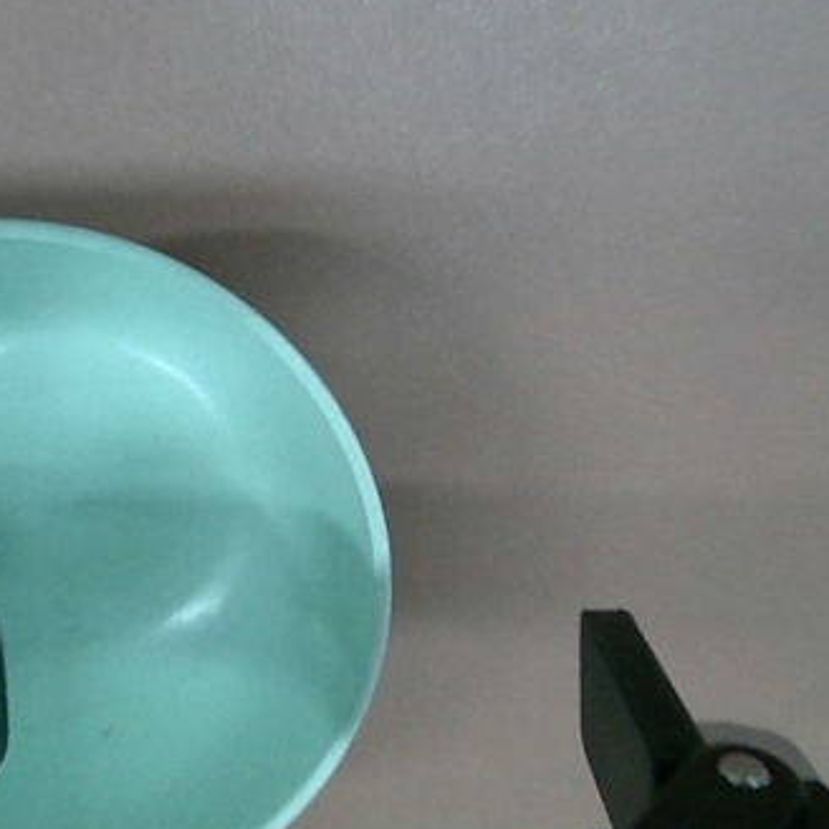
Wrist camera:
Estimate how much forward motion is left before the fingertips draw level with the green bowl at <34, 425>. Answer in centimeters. 4.7 cm
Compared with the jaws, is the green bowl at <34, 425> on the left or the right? left
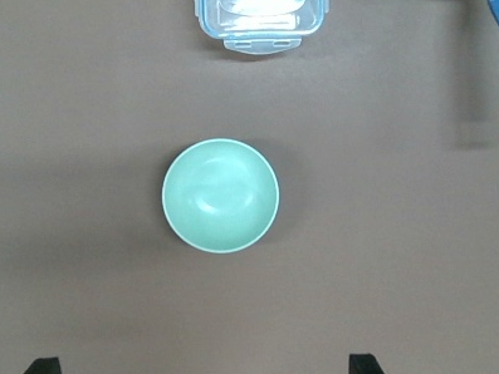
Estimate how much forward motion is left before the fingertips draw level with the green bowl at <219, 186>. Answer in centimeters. 43.4 cm
